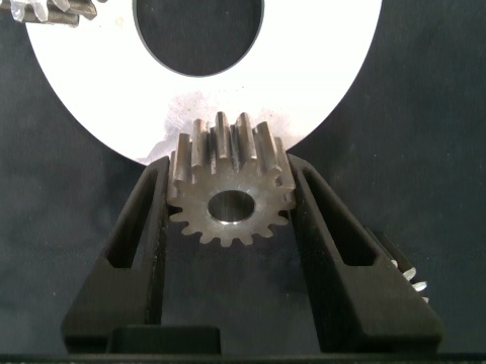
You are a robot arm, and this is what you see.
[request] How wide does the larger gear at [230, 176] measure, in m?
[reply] Probably around 0.04 m.
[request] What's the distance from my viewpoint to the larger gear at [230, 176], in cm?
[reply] It's roughly 10 cm from the lens.
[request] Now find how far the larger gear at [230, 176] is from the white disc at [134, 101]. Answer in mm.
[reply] I get 62 mm.
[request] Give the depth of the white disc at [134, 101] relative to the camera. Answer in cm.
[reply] 14 cm, roughly.
